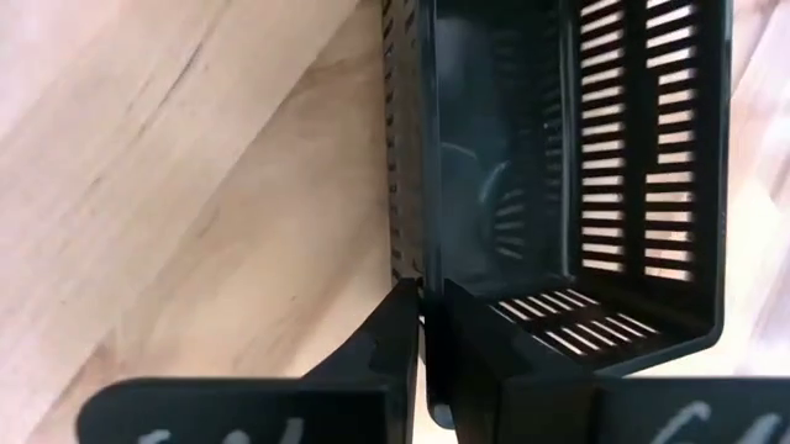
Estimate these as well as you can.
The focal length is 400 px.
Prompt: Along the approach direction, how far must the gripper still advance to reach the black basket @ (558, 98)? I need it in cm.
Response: 7.8 cm

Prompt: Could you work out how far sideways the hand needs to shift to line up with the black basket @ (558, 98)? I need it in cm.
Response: 5.7 cm right

